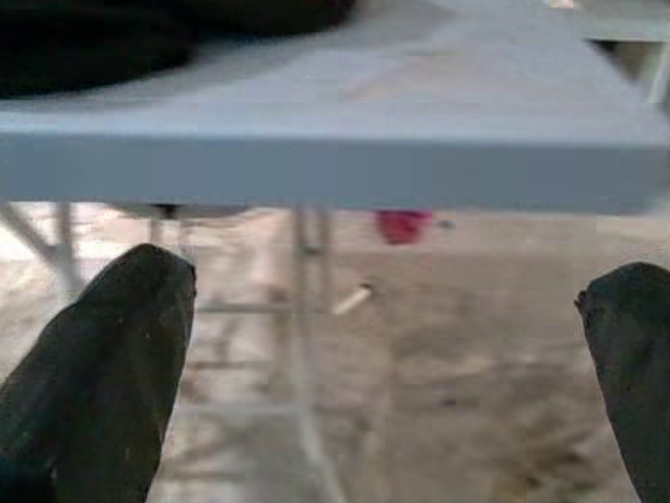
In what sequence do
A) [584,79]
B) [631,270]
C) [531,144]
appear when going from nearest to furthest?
1. [631,270]
2. [531,144]
3. [584,79]

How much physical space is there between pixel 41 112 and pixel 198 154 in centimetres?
8.4

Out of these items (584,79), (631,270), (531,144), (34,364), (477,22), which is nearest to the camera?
(34,364)

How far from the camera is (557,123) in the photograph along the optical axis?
12.90 inches

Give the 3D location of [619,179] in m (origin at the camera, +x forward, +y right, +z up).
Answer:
(0.308, 0.146, 0.037)

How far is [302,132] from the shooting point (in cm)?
30.7

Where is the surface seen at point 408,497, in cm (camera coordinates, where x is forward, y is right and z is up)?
(93.5, 11.5, -38.7)

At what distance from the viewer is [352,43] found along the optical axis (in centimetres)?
41.1

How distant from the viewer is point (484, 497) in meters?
0.938

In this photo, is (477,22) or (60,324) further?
(477,22)

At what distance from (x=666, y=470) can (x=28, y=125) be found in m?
0.306

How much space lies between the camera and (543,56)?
41.0 centimetres

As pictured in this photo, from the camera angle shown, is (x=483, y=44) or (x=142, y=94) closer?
(x=142, y=94)

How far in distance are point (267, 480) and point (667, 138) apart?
81.7 centimetres

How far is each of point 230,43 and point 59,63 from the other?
0.117m

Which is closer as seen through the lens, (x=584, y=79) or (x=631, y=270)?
(x=631, y=270)

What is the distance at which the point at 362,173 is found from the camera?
30.8 centimetres

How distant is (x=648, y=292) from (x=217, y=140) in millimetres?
247

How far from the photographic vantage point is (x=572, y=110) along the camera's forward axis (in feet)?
1.123

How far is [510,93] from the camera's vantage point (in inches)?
14.09

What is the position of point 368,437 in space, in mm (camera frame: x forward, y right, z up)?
(1018, 58, -318)

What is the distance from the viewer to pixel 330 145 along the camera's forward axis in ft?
0.997

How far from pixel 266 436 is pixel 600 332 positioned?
38.73 inches
